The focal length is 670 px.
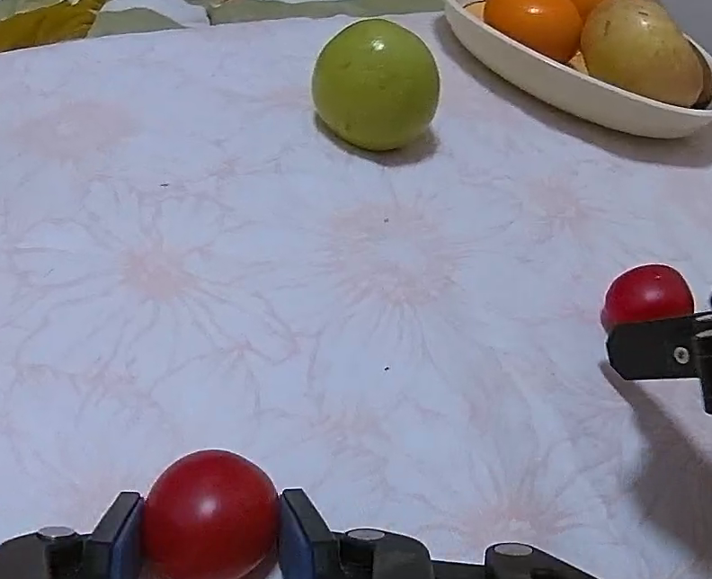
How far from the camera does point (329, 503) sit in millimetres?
172

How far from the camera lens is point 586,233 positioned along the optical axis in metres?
0.278

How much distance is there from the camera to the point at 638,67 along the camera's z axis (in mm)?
309

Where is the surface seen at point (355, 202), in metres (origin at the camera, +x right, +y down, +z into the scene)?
(0.000, -0.034, 0.261)

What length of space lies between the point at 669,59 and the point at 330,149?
0.185 m

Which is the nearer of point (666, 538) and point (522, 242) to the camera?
point (666, 538)

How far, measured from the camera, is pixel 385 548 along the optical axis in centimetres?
10.4

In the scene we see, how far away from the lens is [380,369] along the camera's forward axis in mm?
207

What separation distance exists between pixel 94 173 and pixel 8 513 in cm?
14.6

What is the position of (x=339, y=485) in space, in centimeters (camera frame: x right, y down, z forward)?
(-0.4, 5.2, 17.7)

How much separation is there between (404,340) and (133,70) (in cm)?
19.8

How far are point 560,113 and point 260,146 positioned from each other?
0.173m

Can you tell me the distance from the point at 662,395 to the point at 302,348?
0.130 metres

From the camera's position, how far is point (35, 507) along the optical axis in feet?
0.503

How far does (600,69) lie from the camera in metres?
0.325

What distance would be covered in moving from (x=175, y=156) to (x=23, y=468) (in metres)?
0.147

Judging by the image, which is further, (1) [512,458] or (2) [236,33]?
(2) [236,33]

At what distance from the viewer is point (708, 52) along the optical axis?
838 mm

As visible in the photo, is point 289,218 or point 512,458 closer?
point 512,458

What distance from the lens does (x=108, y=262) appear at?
0.714 ft

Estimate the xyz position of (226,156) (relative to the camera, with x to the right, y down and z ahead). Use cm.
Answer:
(-5.2, -5.5, 26.8)

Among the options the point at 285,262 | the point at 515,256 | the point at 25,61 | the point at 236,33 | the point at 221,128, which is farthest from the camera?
the point at 236,33

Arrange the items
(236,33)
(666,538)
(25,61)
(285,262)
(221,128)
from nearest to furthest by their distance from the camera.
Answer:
(666,538) < (285,262) < (221,128) < (25,61) < (236,33)
